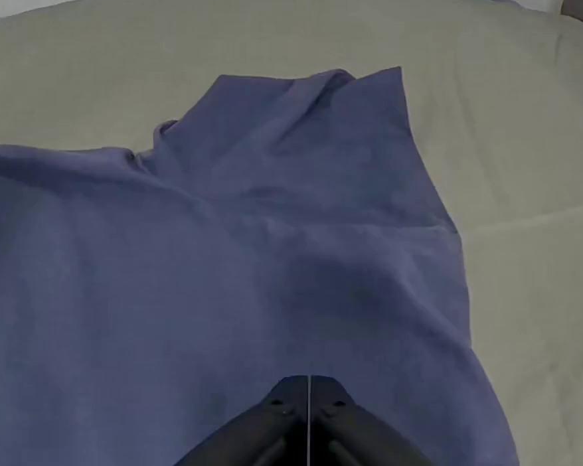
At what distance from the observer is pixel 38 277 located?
0.186 m

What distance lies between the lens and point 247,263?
19.1 cm

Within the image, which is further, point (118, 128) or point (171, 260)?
point (118, 128)

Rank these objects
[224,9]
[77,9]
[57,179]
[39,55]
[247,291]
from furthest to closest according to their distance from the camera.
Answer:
1. [77,9]
2. [224,9]
3. [39,55]
4. [57,179]
5. [247,291]

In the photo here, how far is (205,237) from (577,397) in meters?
0.217

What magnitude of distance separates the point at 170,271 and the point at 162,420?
0.076 metres

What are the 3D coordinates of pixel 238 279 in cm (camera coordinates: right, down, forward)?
(-2.6, 2.3, 18.6)

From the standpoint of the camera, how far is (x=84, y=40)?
0.463m

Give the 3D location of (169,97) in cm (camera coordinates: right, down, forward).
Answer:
(-11.2, -12.2, 31.9)

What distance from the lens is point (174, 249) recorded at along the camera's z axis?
19.7cm

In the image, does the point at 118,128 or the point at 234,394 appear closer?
the point at 234,394

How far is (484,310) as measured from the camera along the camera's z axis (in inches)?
7.19

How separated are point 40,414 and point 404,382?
0.172m

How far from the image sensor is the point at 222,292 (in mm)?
183

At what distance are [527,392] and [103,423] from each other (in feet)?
0.659

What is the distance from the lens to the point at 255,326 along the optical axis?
17.2cm

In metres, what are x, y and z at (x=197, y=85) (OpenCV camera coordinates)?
(-0.090, -0.138, 0.332)

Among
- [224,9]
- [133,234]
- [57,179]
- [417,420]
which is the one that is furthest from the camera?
[224,9]

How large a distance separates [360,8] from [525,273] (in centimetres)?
50.8

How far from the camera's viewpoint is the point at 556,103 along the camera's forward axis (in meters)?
0.322

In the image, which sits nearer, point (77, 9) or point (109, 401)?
point (109, 401)

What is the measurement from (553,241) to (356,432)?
0.678 feet

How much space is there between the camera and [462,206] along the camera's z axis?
0.751ft
